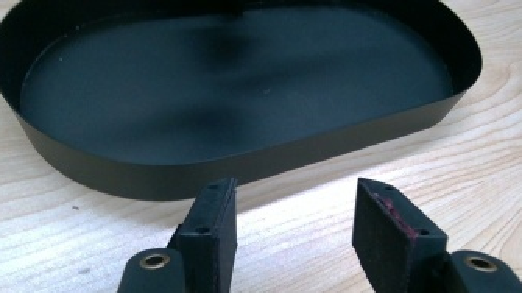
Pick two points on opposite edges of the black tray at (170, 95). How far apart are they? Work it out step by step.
Physical span ≈ 24.4 cm
Edges: (7, 99), (457, 99)
Span in the image = 457 - 7 = 450 px
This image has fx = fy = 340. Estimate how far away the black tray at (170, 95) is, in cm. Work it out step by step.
Depth = focal length × physical span / span in the image = 340 × 24.4 / 450 = 18.4 cm
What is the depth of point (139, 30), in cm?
22.2
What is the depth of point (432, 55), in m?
0.27
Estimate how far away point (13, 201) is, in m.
0.15
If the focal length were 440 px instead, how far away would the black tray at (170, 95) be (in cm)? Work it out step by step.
Depth = focal length × physical span / span in the image = 440 × 24.4 / 450 = 23.9 cm
